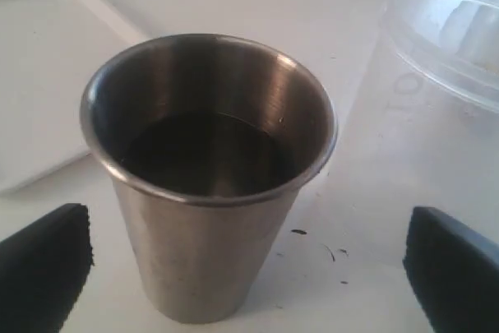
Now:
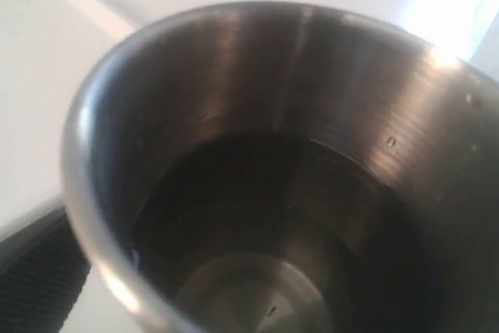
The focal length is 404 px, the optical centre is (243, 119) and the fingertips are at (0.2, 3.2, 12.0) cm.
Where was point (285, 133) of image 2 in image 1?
[209, 111]
